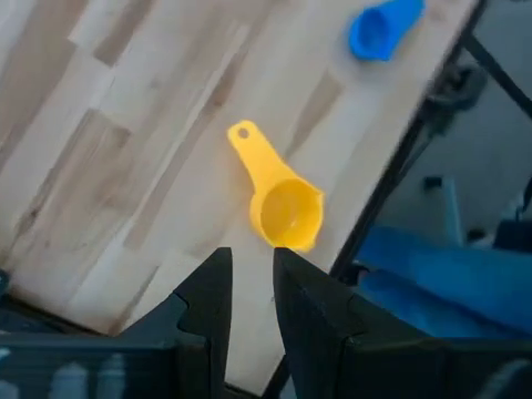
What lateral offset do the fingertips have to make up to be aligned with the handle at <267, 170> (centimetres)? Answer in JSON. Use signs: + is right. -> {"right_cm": 3.1}
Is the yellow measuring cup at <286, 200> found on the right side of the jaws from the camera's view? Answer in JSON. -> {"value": true}
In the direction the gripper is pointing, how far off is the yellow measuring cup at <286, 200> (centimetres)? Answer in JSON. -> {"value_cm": 26.3}
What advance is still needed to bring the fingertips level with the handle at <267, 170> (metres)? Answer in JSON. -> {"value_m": 0.236}
